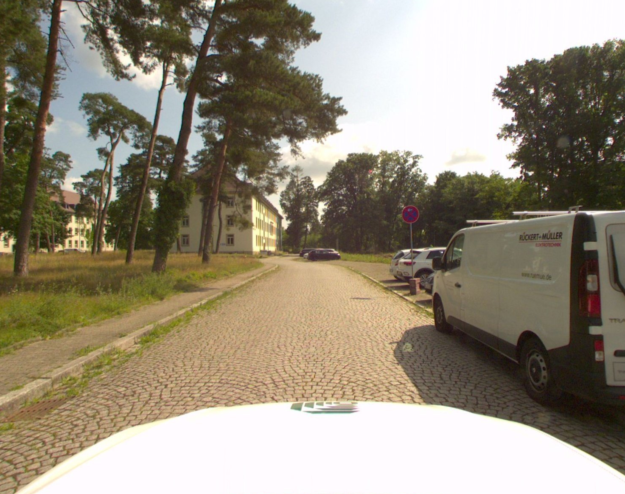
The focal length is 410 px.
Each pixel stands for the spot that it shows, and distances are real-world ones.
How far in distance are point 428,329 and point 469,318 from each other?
192cm

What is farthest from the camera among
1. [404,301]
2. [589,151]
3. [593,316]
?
[589,151]

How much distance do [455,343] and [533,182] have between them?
226 feet

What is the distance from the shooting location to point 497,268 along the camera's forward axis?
5.09 meters

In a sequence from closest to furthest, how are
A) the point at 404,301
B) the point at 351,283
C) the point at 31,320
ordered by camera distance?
the point at 31,320 → the point at 404,301 → the point at 351,283

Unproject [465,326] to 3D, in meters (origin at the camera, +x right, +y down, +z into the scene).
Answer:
(2.33, 1.19, 6.20)

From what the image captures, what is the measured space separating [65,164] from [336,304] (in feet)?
253

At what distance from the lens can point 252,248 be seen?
252ft

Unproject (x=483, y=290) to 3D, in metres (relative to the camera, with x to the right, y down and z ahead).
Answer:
(2.30, 0.57, 5.49)

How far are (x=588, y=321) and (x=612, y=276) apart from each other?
1.39 feet

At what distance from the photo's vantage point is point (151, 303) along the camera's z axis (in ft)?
37.4

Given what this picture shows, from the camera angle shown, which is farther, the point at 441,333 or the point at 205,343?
the point at 441,333

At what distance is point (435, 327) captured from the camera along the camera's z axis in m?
7.86

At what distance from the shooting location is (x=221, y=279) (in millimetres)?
19907

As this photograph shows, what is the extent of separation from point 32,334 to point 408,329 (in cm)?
655

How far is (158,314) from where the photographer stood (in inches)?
383

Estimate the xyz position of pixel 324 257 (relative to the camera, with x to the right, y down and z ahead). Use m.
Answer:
(1.63, 1.40, 52.81)

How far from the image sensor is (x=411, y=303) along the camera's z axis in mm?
12017

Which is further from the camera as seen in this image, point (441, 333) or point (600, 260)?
point (441, 333)

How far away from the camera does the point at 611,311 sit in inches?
137

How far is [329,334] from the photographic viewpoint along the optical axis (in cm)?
732

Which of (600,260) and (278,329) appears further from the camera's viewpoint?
(278,329)

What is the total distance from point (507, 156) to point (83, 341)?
70726mm
